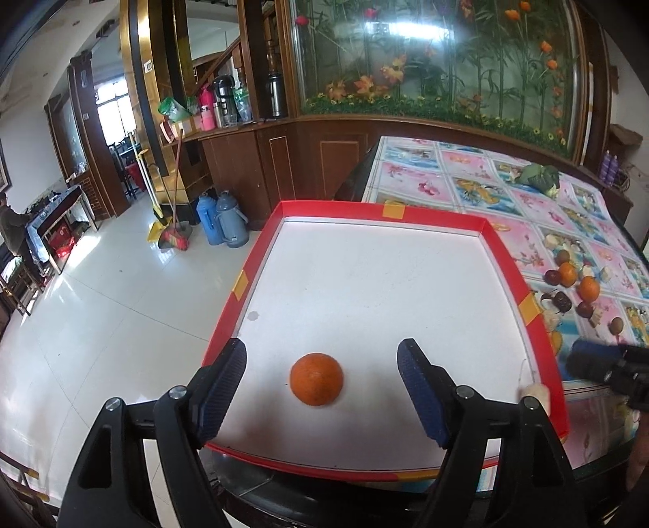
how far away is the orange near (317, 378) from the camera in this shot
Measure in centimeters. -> Close to 13.4 cm.
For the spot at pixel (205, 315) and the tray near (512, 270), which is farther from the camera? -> That's the spot at pixel (205, 315).
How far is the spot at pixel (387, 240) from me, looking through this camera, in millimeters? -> About 269 mm from the camera.
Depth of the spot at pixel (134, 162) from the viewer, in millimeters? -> Maybe 2617 mm.
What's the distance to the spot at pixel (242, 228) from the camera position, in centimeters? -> Around 155.8 cm.
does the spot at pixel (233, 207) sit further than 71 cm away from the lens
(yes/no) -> yes
